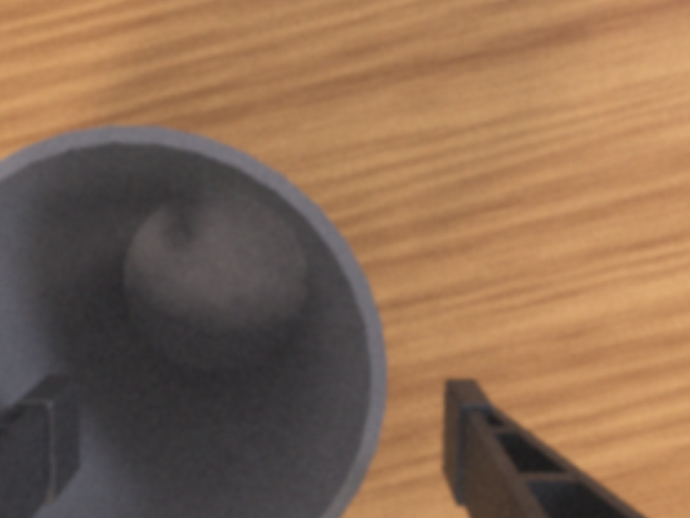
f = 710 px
**How far is the cup at pixel column 160, row 359 from me, looking through this camera, in centimeters? Just the number.**
22.4

**Please report the distance between the lens and the spot at column 384, row 163. Use centimeters. Just the number.**
22.5

**how far between the cup at pixel column 160, row 359 and the spot at column 153, row 377
Use centimeters. Just the number.**
1.1

**Estimate the distance between the camera and the spot at column 100, row 260. Use centimeters. Just the number.**
20.4

**How far does the camera sit from the spot at column 561, row 128, in centimeters? Just the number.**
22.5

